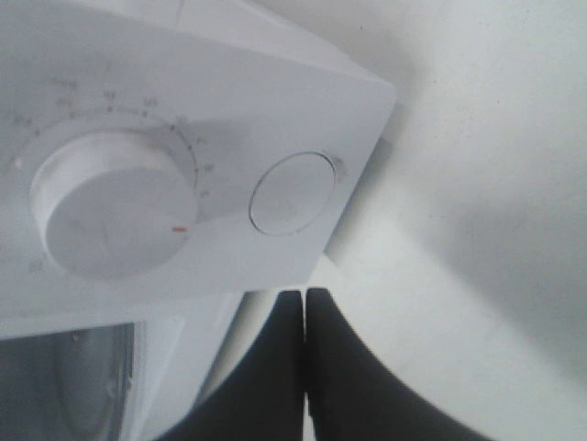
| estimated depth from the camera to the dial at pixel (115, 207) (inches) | 4.3 |
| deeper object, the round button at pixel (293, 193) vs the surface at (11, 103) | round button at pixel (293, 193) |
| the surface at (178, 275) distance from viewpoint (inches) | 6.1 |
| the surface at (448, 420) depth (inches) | 2.6 |
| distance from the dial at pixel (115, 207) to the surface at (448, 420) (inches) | 3.3 |
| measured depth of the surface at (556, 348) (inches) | 5.3 |
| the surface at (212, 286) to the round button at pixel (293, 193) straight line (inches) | 1.8 |
